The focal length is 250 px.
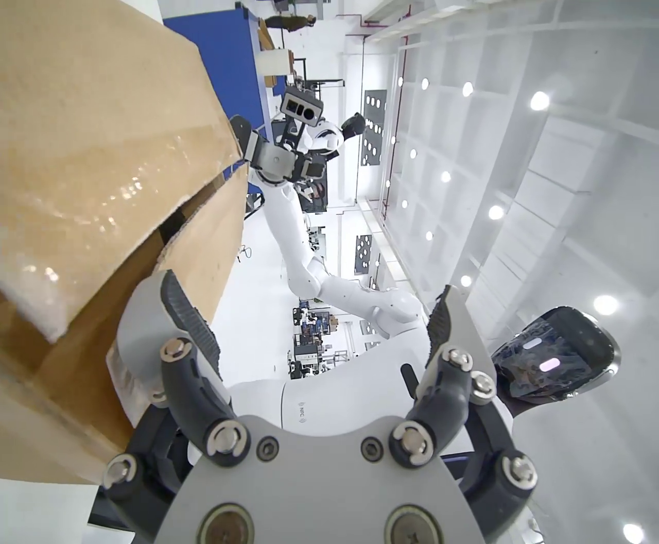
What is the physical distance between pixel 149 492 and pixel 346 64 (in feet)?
28.378

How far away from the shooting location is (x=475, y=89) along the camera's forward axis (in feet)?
14.813

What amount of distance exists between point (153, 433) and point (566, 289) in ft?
18.211

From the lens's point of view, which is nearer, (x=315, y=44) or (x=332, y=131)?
(x=332, y=131)

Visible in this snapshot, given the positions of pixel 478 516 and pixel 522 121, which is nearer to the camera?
pixel 478 516

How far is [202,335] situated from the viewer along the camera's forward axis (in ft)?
0.305

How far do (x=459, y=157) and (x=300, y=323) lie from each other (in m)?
5.841

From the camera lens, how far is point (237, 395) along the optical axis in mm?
526

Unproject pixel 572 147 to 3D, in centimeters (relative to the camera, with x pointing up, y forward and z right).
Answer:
(195.9, 334.7, 375.0)

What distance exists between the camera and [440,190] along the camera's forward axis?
19.666 feet

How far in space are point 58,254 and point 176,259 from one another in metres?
0.058

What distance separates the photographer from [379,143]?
7420 millimetres

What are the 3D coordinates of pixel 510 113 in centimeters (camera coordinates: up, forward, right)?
(282.3, 393.5, 322.9)

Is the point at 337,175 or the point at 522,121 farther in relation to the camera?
the point at 337,175

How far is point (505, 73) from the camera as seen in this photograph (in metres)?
3.858

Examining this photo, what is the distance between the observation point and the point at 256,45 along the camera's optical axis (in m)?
0.867

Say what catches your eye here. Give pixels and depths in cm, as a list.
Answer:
- box [103,155]: 8.3 cm

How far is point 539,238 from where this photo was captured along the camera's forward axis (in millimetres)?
4032
